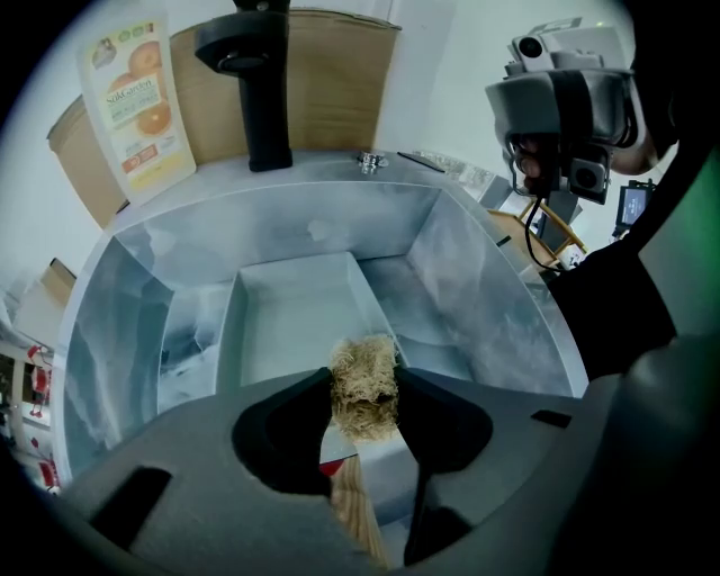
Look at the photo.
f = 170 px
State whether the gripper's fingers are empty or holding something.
Holding something
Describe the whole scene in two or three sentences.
A gripper with black fingers holds a tan, fibrous block over a grey, marbled basin with a pale rectangular tray inside it. A black fixture, a pouch with pictures of orange fruit and brown cardboard stand behind the basin. At the upper right, another device with cameras mounted on it is being held up in a bright, white-walled room.
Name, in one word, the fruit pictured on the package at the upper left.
Orange
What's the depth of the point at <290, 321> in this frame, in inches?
8.0
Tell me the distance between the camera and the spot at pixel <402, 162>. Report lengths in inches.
8.5
